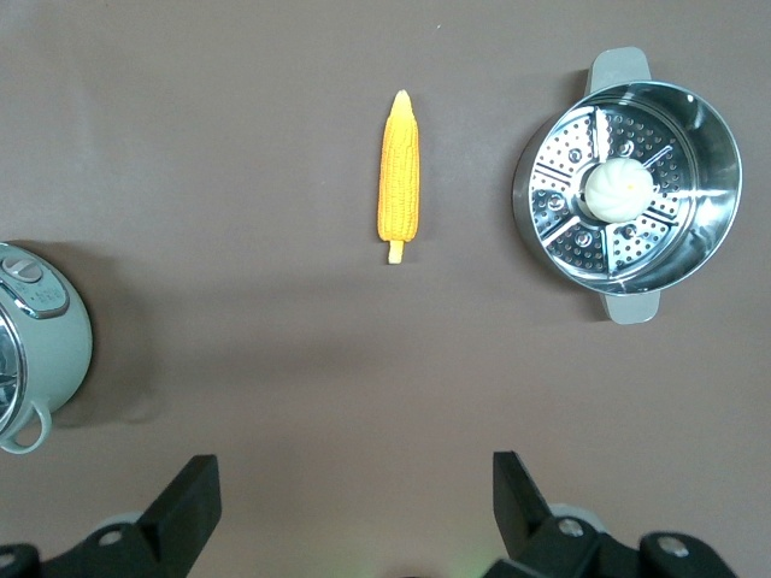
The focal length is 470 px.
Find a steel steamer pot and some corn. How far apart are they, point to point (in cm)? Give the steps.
Steel steamer pot: pixel (641, 119), depth ≈ 57.7 cm
Corn: pixel (400, 161), depth ≈ 55.3 cm
Gap across the image ≈ 30.8 cm
Depth gap = 57.7 − 55.3 = 2.4 cm
Total distance = √(gap across the image² + depth gap²) = √(30.8² + 2.4²) = 30.9 cm
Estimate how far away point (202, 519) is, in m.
0.137
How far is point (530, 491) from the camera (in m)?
0.120
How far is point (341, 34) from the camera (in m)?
0.568
